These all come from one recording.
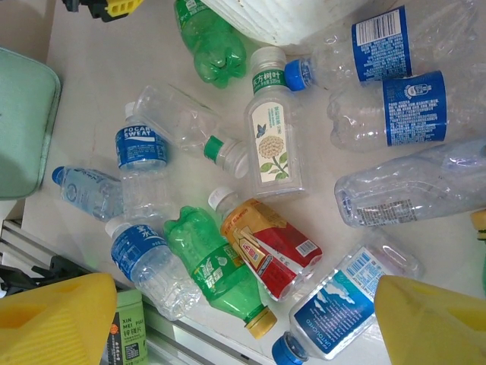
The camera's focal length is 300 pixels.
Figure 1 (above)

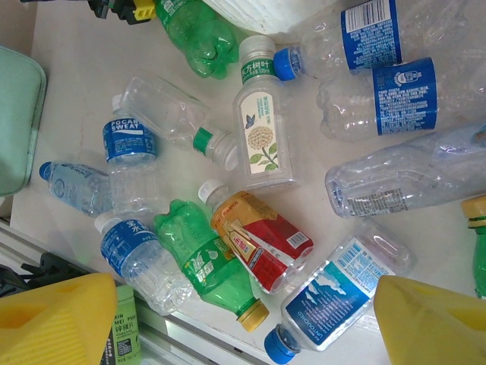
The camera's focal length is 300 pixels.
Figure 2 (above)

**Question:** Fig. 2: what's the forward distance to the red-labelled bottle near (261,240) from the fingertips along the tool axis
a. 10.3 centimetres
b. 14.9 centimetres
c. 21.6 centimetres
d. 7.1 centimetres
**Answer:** b

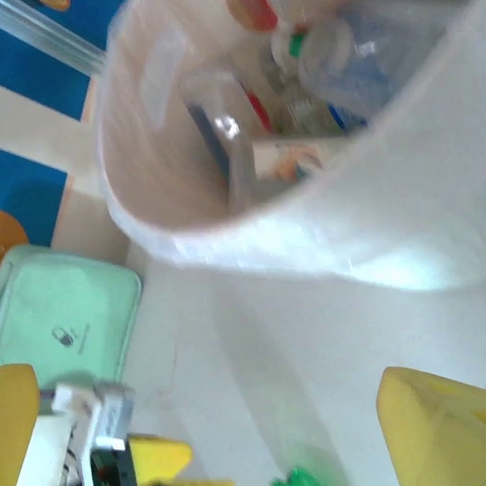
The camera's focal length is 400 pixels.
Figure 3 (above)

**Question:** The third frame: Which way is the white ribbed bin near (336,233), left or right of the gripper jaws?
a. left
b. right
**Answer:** b

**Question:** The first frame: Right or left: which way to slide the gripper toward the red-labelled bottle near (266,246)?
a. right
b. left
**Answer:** a

